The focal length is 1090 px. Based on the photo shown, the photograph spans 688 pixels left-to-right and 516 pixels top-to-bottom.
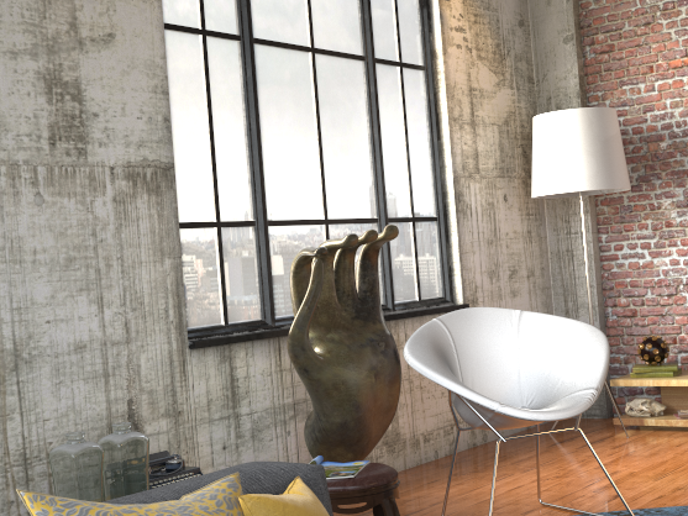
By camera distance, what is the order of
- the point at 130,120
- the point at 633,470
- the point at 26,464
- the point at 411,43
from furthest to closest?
the point at 411,43 → the point at 633,470 → the point at 130,120 → the point at 26,464

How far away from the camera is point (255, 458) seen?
5.83 meters

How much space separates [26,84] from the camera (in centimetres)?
490

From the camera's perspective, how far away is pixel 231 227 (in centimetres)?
596

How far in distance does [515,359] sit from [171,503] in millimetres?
3526

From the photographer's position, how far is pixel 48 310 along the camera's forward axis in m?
4.91

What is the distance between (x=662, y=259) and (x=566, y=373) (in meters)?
3.06

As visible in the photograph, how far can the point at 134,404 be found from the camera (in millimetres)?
5240

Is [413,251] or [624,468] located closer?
[624,468]

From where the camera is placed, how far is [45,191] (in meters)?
4.94

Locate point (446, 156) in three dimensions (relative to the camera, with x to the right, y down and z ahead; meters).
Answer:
(0.71, -0.70, 7.50)

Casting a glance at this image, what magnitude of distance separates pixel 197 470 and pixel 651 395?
14.1ft

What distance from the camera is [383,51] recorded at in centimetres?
713

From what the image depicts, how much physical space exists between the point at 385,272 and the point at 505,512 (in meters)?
1.99

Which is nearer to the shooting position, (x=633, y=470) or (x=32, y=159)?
(x=32, y=159)

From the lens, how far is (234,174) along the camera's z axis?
6.00 metres

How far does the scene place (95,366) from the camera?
16.7 ft

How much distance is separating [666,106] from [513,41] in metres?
1.24

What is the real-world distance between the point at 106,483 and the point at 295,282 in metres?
1.55

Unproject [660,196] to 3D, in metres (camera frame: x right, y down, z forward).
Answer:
(2.32, -0.45, 7.94)

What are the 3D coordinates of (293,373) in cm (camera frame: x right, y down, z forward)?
(-28, 64, 611)

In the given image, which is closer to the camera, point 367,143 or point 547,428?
point 367,143

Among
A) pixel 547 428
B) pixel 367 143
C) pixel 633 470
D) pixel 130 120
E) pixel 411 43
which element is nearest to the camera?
pixel 130 120
